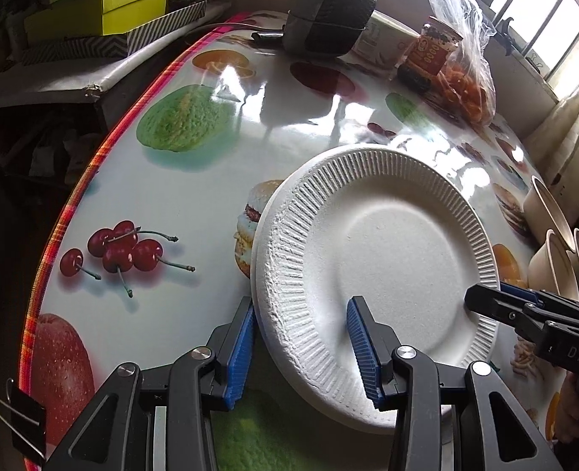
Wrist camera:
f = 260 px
### Distance from camera: which is greater, the spot at pixel x=448, y=189 or the spot at pixel x=327, y=453?
The spot at pixel x=448, y=189

### Order the spot at pixel x=479, y=257 and the spot at pixel x=245, y=375 by distance to the camera: which is closest?
The spot at pixel x=245, y=375

### Depth of the spot at pixel x=323, y=234 from the viewer? Round it.
14 centimetres

### Range to the spot at pixel x=353, y=150? Round it.
15 centimetres

### Not the pixel distance, the real one: how far is the spot at pixel x=245, y=375 from the spot at pixel x=479, y=257? Round it.
18 centimetres

### What distance separates the spot at pixel x=185, y=207 from the camera? Round it.
15 centimetres

